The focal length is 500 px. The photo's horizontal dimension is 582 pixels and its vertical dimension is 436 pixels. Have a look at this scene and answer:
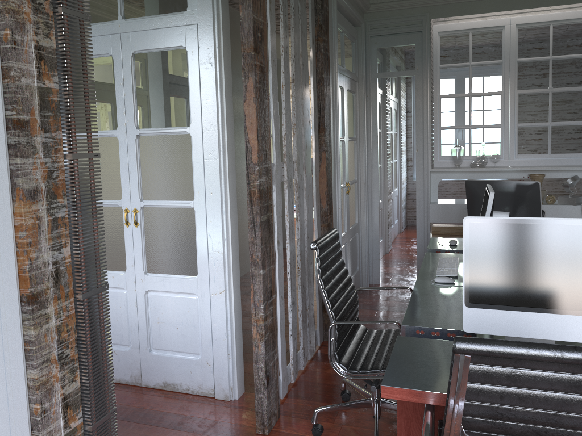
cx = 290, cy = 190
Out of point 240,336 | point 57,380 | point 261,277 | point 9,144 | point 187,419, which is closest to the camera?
point 9,144

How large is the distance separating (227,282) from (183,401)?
2.53ft

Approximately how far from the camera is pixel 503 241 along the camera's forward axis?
1.79 metres

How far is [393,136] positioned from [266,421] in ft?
18.2

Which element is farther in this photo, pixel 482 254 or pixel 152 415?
pixel 152 415

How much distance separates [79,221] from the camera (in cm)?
142

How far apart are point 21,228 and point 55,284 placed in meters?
0.19

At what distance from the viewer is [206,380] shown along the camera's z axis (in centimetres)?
301

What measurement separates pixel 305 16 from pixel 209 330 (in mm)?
2103

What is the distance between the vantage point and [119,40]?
2.98 m

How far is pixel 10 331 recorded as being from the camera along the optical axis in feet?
4.08

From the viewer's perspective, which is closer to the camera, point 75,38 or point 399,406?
point 75,38

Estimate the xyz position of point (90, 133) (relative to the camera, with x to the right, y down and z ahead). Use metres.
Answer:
(-0.59, -0.16, 1.47)

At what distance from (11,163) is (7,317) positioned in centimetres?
38

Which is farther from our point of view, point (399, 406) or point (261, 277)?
point (261, 277)

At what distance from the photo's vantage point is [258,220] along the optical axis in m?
2.50

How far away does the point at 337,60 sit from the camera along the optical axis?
391 cm

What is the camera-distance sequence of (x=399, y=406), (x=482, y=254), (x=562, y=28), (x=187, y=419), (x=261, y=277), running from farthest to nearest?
(x=562, y=28), (x=187, y=419), (x=261, y=277), (x=399, y=406), (x=482, y=254)

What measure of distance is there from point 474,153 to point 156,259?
3542 mm

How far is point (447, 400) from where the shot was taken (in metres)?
1.27

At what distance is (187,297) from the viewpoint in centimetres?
301

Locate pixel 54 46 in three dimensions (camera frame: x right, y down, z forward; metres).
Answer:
(-0.64, -0.39, 1.36)

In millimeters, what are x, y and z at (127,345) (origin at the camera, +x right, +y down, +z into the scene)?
(-1038, 989, 3195)
